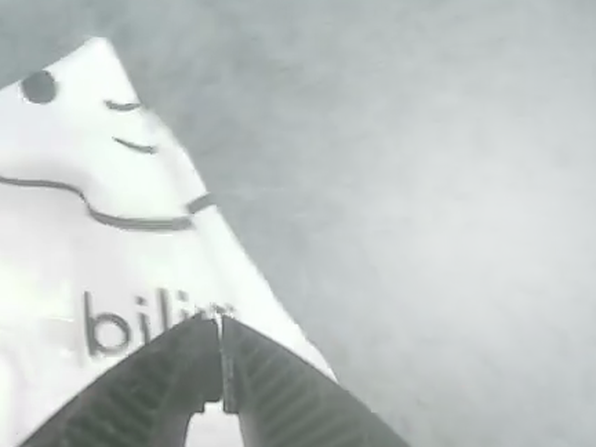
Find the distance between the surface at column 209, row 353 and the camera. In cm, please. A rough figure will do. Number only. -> 12
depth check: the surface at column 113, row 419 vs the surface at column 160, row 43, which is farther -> surface at column 160, row 43
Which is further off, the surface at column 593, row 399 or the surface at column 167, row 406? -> surface at column 593, row 399
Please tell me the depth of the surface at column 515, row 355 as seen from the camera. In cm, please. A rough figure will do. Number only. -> 25
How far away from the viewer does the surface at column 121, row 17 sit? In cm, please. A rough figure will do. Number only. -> 20
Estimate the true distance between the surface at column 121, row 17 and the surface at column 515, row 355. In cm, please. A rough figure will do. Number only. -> 19
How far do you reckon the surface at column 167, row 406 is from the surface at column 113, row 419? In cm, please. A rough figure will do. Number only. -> 1
